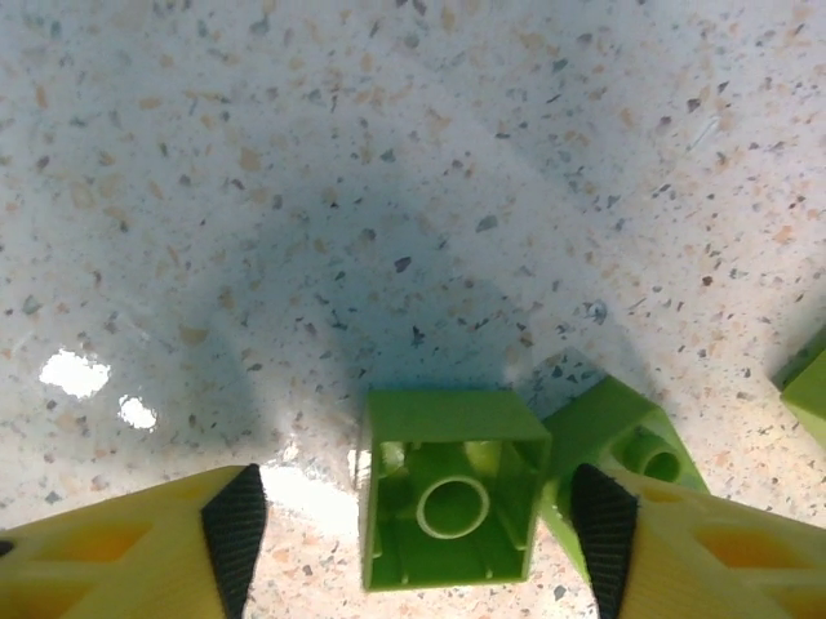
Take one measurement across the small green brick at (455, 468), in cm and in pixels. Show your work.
Real size ≈ 3.6 cm
Endpoints: (455, 392), (455, 584)
Size in pixels = 584 - 392 = 192 px
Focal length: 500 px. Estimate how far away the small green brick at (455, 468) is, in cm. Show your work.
Distance = focal length × real size / size in pixels = 500 × 3.6 / 192 = 9.4 cm
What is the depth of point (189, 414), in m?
0.100
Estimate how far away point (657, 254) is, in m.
0.109
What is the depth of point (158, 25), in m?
0.083
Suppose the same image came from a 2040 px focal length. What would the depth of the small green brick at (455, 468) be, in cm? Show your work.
Distance = focal length × real size / size in pixels = 2040 × 3.6 / 192 = 38.2 cm
